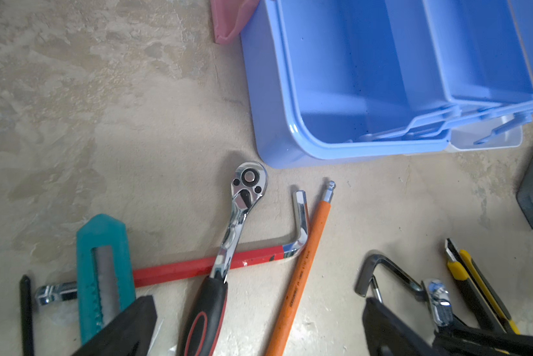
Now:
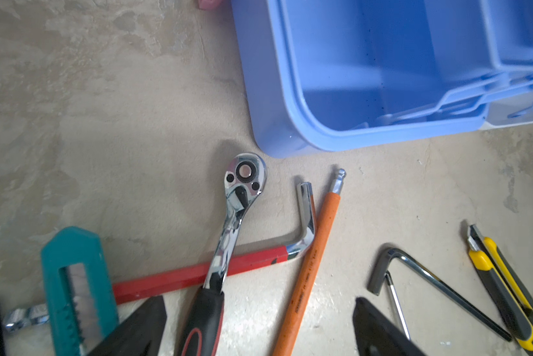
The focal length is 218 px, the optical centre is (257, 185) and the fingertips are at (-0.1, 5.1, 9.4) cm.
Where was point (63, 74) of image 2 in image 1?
[101, 90]
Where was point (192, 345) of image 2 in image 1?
[198, 327]
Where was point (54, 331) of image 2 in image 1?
[81, 304]
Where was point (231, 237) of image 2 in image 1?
[236, 232]
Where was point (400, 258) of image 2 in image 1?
[385, 264]
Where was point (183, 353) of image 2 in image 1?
[189, 335]
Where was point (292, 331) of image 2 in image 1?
[286, 324]
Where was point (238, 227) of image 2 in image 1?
[242, 223]
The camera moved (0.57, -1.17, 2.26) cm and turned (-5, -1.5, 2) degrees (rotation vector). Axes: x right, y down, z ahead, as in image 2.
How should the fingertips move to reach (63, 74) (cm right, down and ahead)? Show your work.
Same point in image 1: (101, 90)
Lens distortion: small
With the camera's turn undone = (101, 90) rotated by (5, 1.5, -2) degrees = (100, 74)
Disparity in x = 100 - 63 = 37 px
Pixels from centre = 100 - 257 = -157 px
Depth = (focal length × move right - pixels from centre × move ahead) / disparity = (218 × 0.57 - (-157) × 2.26) / 37 = (124.26 - (-354.82)) / 37 = 479.08 / 37 = 12.9 cm
Right of the camera ≈ -11.5 cm
Down from the camera ≈ -6.2 cm
From the fingertips = (right, down, depth) - fingertips = (-11.5, -6.2, 12.9) - (-0.1, 5.1, 9.4) = (-11.4, -11.3, 3.5) cm
Is that point where the fingertips would close? no
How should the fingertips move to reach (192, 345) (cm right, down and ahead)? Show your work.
Same point in image 1: (198, 327)
Lens distortion: small
With the camera's turn undone = (198, 327) rotated by (5, 1.5, -2) degrees = (211, 302)
Disparity in y = 302 - 345 = -43 px
Pixels from centre = 302 - 185 = 117 px
Depth = (focal length × move down - pixels from centre × move ahead) / disparity = (218 × (-1.17) - 117 × 2.26) / (-43) = (-255.06 - 264.42) / (-43) = -519.48 / (-43) = 12.1 cm
Right of the camera ≈ -3.6 cm
Down from the camera ≈ 8.3 cm
From the fingertips = (right, down, depth) - fingertips = (-3.6, 8.3, 12.1) - (-0.1, 5.1, 9.4) = (-3.5, 3.2, 2.7) cm
Is that point where the fingertips would close? no
